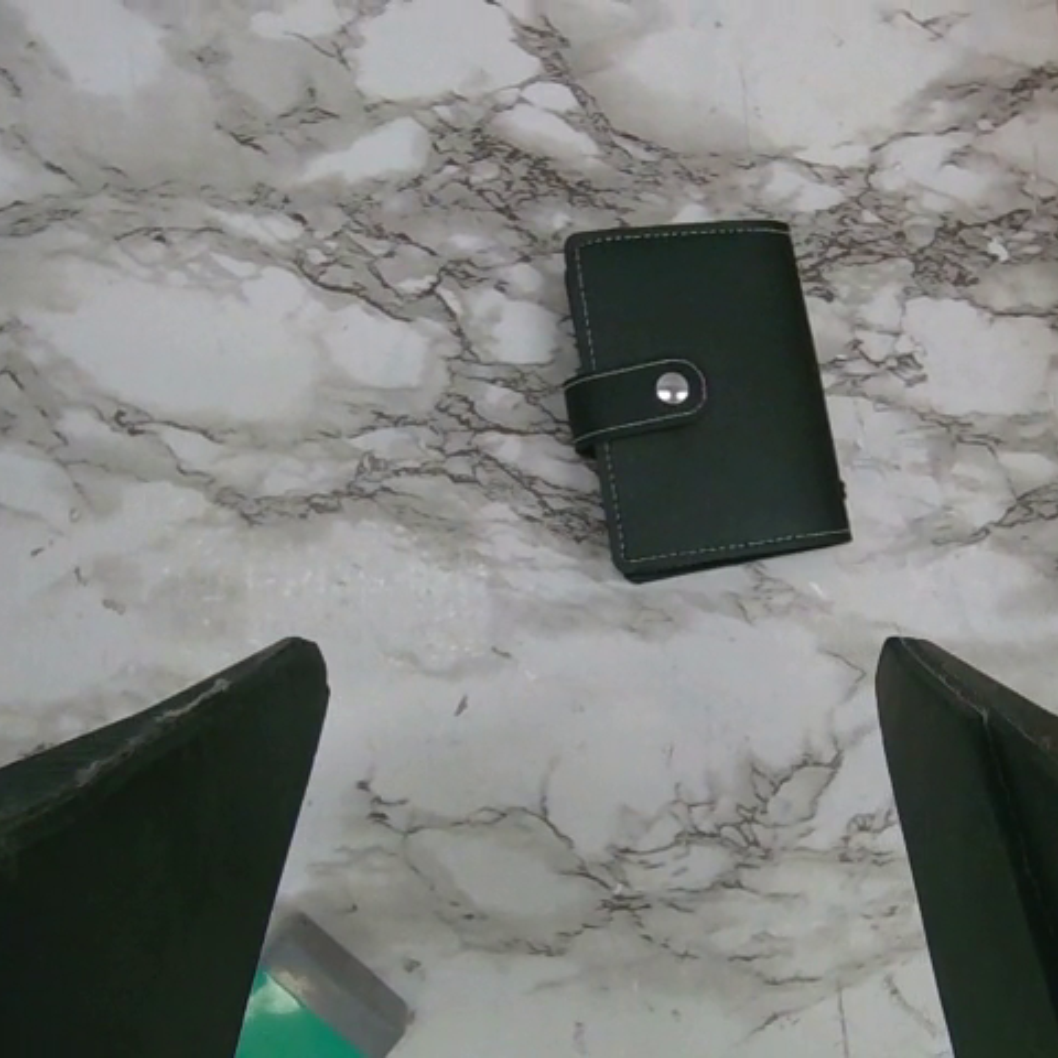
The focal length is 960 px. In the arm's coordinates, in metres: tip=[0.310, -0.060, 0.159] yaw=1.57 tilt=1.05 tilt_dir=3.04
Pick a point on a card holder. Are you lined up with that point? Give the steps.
Card holder: at (697, 386)
Where the gripper would land if lowered straight down: (533, 679)
Error right in the image ≈ 0.045 m
Error up in the image ≈ 0.086 m
Image right, in the arm's axes = (cos(yaw), sin(yaw)) = (cos(1.57), sin(1.57)) = (0.001, 1.000)
Image up, in the arm's axes = (-sin(yaw), cos(yaw)) = (-1.000, 0.001)
Move = error right × image right + error up × image up = 0.045 × (0.001, 1.000) + 0.086 × (-1.000, 0.001) = (-0.086, 0.045) m
Target = tip + move = (0.310, -0.060) + (-0.086, 0.045) = (0.224, -0.015) m
Distance to move = √((-0.086)² + 0.045²) = 0.097 m
Lined up (within 0.02 m)? 0.097 ≥ 0.02, so no
